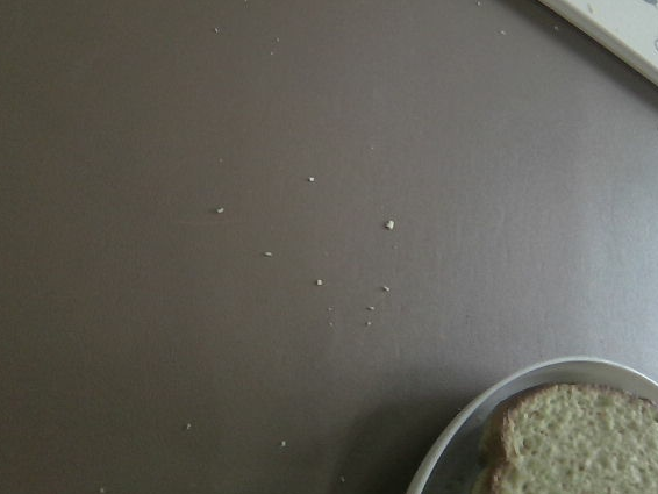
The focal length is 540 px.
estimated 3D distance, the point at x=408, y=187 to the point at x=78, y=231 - 13.7 centimetres
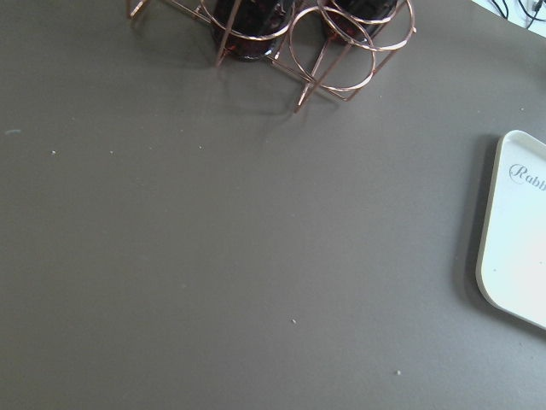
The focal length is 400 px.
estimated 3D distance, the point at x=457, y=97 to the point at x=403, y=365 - 31.3 centimetres
